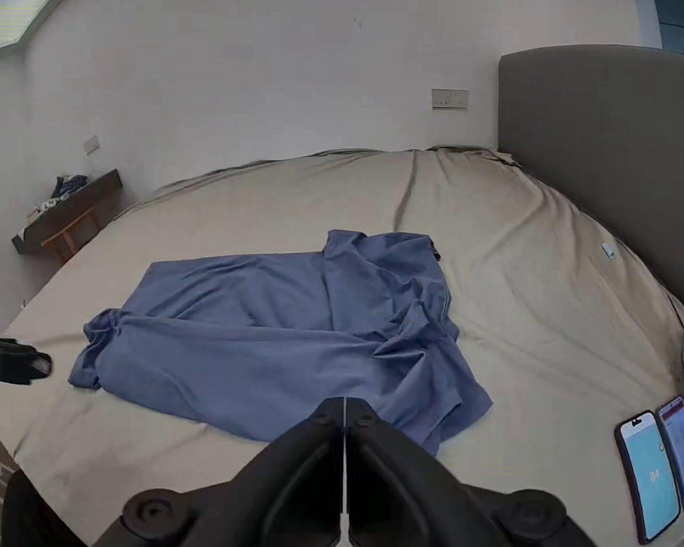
| sensor-to-pixel x=196, y=136 distance | 123.1 cm |
| sensor-to-pixel x=431, y=322 distance | 31.4 cm |
| sensor-to-pixel x=357, y=273 distance | 40.7 cm |
| sensor-to-pixel x=132, y=221 distance | 98.4 cm |
| sensor-to-pixel x=256, y=92 distance | 109.6 cm |
